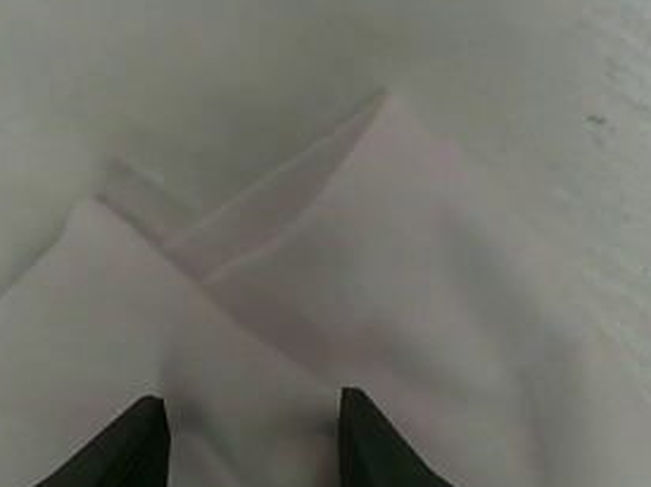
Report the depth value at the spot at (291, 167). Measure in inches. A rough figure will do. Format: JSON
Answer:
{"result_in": 6}
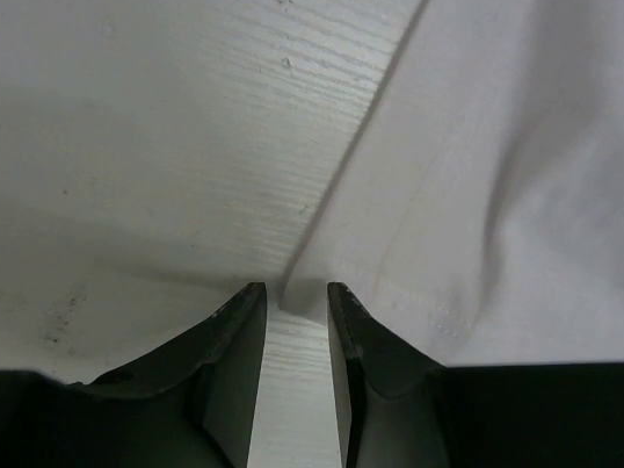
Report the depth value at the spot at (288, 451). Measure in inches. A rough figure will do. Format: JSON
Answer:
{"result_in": 7}
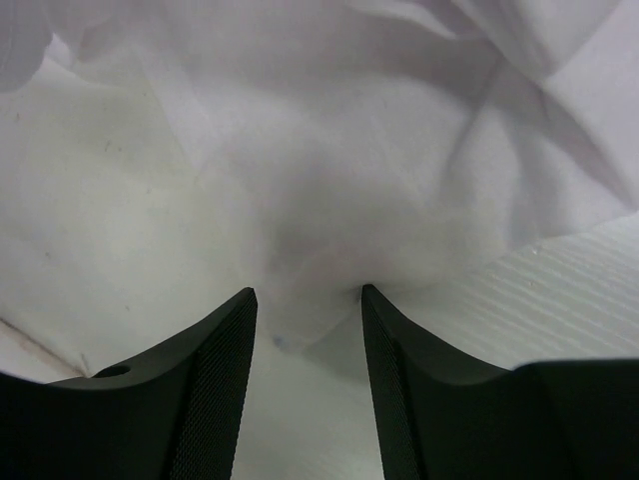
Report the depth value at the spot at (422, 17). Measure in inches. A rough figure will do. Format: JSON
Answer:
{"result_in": 5}
